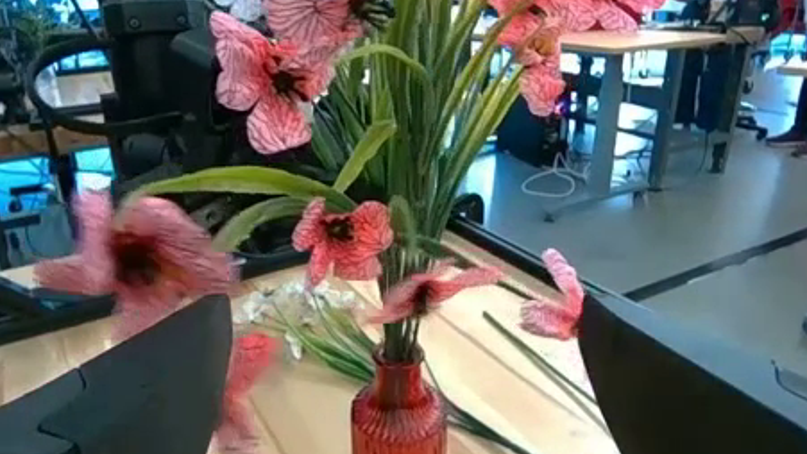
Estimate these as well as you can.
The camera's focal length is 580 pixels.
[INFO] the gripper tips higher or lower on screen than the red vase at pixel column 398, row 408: higher
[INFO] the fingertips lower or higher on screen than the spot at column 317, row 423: higher
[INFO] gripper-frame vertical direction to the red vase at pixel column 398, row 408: down
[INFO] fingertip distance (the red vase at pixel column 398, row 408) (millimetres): 236
